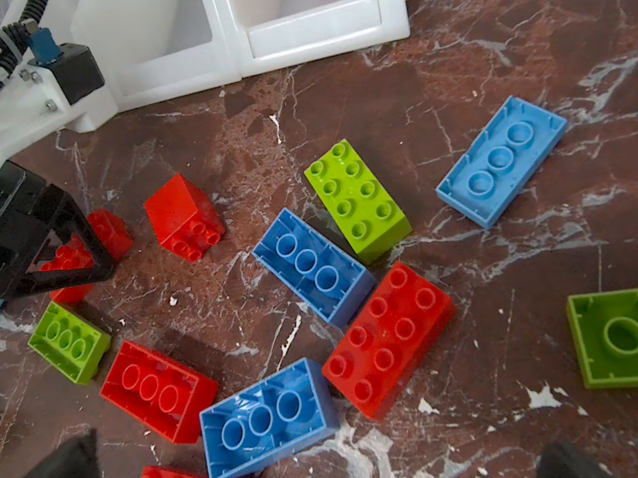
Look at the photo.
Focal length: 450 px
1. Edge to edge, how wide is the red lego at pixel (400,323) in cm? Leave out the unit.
3.4
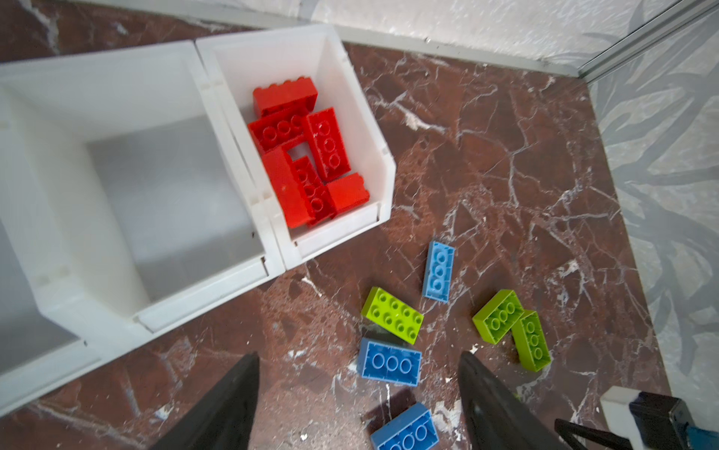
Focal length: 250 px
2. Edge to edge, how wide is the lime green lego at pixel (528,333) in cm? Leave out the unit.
4.2
